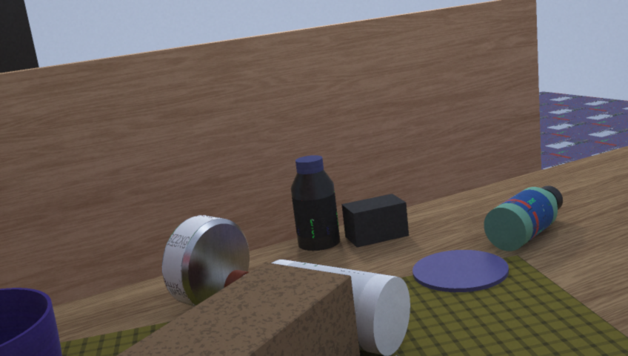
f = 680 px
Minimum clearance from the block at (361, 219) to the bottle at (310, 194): 0.008 m
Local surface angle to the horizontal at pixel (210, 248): 90°
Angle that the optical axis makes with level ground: 15°
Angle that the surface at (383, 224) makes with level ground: 90°
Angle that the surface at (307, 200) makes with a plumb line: 1°
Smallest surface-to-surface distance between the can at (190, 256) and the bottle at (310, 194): 0.099 m
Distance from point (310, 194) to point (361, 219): 0.062 m
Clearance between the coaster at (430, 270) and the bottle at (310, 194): 0.112 m
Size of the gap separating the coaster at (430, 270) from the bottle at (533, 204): 0.020 m
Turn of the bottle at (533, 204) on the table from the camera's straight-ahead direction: 44°
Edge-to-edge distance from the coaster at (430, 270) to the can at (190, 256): 0.158 m
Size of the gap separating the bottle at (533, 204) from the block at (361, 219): 0.091 m
